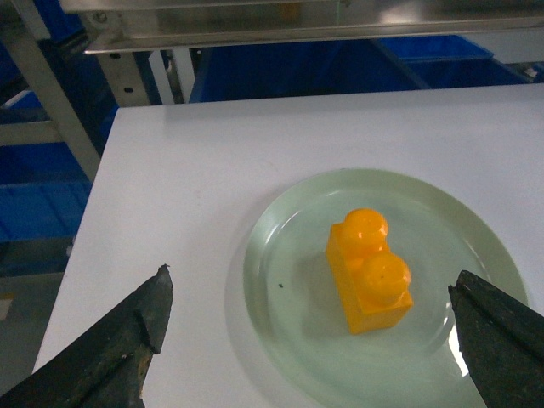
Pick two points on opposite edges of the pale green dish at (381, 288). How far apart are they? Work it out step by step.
True span ~ 18.1 cm
Opposite edges: (244, 288), (524, 288)
Span in the image = 524 - 244 = 280 px
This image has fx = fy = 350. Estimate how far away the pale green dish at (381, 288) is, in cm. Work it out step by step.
Depth = focal length * true span / span in the image = 350 * 18.1 / 280 = 22.6 cm
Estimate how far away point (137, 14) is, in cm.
29.4
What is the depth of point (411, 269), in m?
0.25
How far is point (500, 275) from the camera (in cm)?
23.1
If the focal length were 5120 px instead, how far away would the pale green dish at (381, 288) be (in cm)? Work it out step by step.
Depth = focal length * true span / span in the image = 5120 * 18.1 / 280 = 331.0 cm
